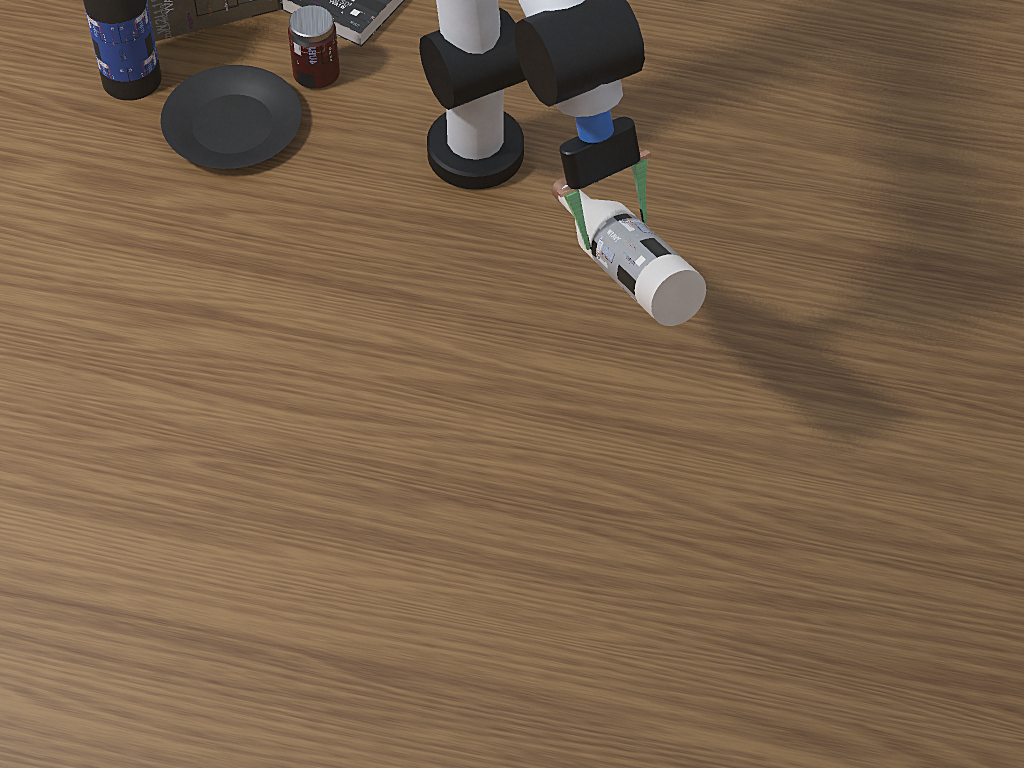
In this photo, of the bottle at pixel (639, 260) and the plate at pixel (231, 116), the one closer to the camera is the bottle.
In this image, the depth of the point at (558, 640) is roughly two hundred forty-six centimetres.
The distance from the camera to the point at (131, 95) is two hundred ninety-seven centimetres.
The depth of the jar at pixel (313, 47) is two hundred ninety-one centimetres.
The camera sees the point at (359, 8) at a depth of three hundred five centimetres.
